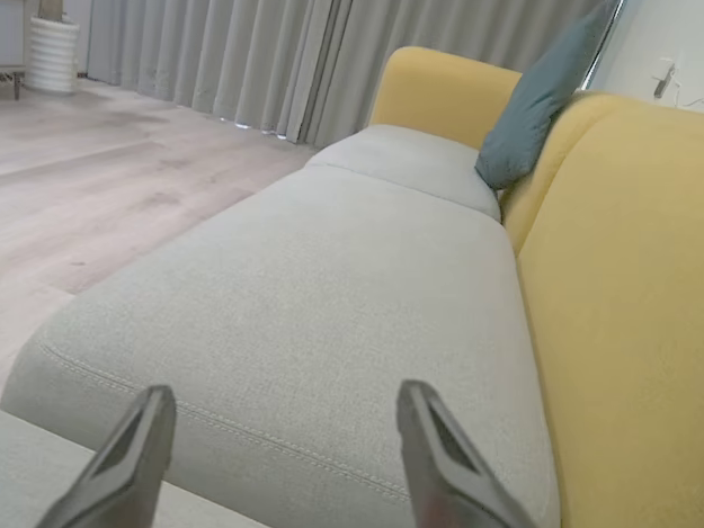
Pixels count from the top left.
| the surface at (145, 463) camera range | 8.3 cm |
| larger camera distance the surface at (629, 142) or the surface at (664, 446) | the surface at (629, 142) |
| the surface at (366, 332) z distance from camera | 62.8 cm |
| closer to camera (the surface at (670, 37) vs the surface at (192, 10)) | the surface at (670, 37) |
